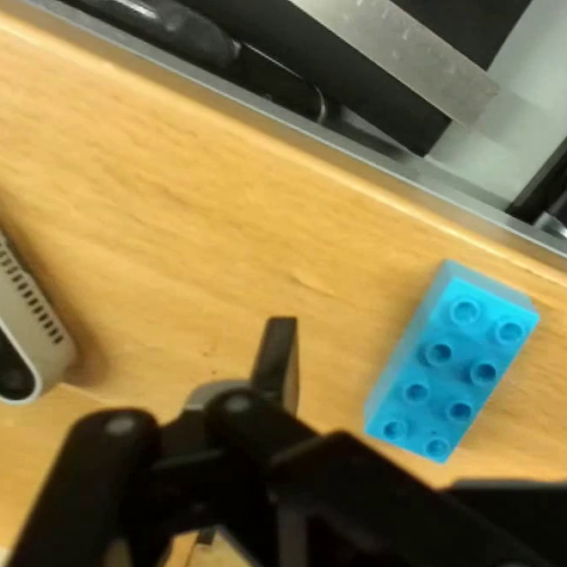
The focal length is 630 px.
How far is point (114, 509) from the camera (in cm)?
8.6
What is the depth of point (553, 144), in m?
0.358
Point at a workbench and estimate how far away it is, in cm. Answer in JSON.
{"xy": [175, 233], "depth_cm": 22.7}
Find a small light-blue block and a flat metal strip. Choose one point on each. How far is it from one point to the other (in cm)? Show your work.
Small light-blue block: pixel (452, 366), depth ≈ 22.5 cm
Flat metal strip: pixel (411, 53), depth ≈ 31.0 cm
Offset in the image plane ≈ 14.6 cm
Depth offset = 31.0 - 22.5 = 8.5 cm
Total distance = √(offset in the image plane² + depth offset²) = √(14.6² + 8.5²) = 16.9 cm
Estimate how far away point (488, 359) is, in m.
0.223
